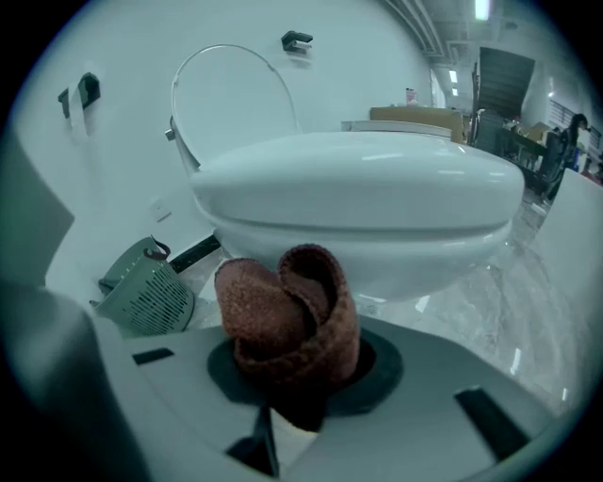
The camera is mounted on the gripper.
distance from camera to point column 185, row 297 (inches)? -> Point column 185, row 297 sits about 17.4 in away.
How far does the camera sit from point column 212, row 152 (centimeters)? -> It's about 28.7 cm away.
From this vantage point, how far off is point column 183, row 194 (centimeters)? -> Roughly 54.4 cm.
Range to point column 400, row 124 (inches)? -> Roughly 20.9 in from the viewpoint.
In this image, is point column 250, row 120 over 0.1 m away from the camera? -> yes
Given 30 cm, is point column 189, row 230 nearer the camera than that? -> no
